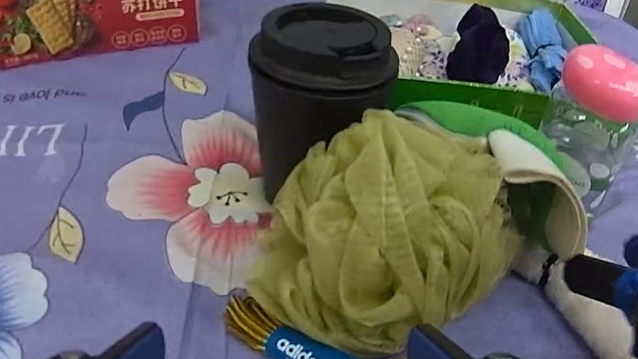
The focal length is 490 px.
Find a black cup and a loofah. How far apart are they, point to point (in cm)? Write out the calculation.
Black cup: pixel (322, 91), depth ≈ 24.1 cm
Loofah: pixel (378, 229), depth ≈ 18.5 cm
Gap in the image plane ≈ 6.9 cm
Depth gap = 24.1 − 18.5 = 5.6 cm
Total distance = √(gap in the image plane² + depth gap²) = √(6.9² + 5.6²) = 8.9 cm
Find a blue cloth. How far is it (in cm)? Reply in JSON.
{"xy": [546, 48], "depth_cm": 43.6}
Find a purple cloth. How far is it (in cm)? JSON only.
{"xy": [16, 143], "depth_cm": 35.8}
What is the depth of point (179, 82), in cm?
41.9
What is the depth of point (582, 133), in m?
0.280
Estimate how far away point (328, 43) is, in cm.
24.4
